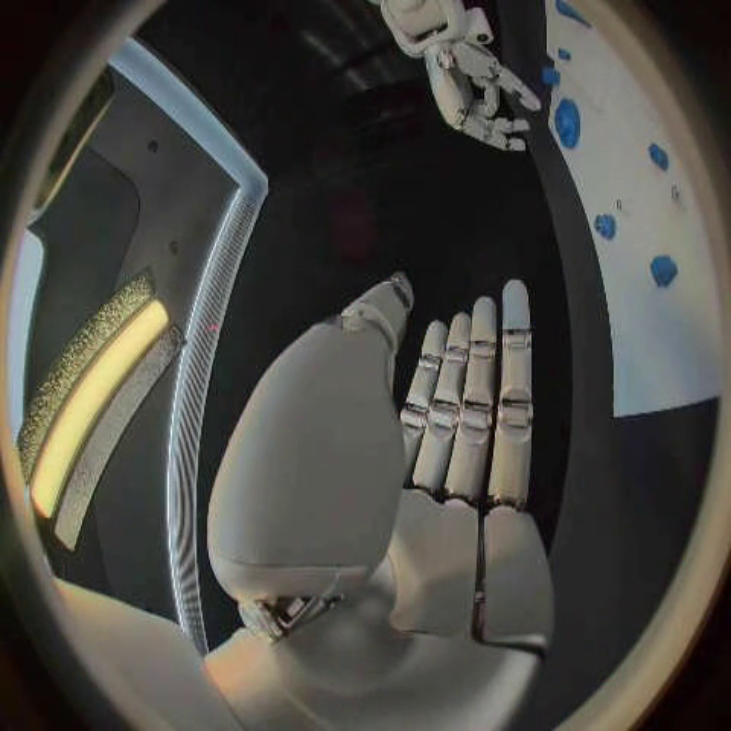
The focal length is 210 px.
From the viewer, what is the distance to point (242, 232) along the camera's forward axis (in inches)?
54.29

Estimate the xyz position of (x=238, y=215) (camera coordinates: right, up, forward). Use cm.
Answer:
(-109.1, 100.7, 135.0)

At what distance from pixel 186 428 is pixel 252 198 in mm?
1578

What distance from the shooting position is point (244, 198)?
1.372m

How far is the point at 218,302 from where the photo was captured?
4.155 ft

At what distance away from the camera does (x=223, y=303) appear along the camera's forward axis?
129.0 cm

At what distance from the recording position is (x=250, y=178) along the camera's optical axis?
1.398 m

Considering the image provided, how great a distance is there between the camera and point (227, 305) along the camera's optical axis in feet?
4.301

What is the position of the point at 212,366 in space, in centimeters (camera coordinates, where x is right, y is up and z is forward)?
(-111.7, 0.0, 123.0)

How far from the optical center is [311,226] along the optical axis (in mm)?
1070

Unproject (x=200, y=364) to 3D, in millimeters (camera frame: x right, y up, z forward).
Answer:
(-1188, 9, 1172)

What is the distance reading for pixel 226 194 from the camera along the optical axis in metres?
1.260

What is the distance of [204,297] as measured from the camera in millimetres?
1199

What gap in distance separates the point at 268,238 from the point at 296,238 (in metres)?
0.326
